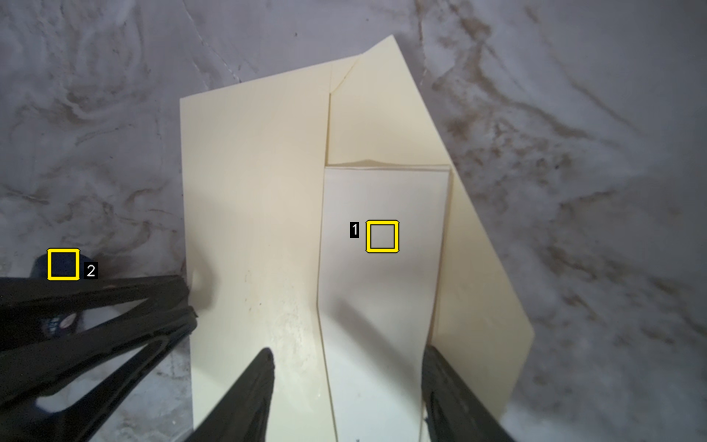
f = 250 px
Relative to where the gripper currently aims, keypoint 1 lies 1.7cm right and 3.2cm up.
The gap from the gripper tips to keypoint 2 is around 18.5cm.
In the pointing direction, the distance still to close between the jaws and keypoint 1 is 3.2cm.
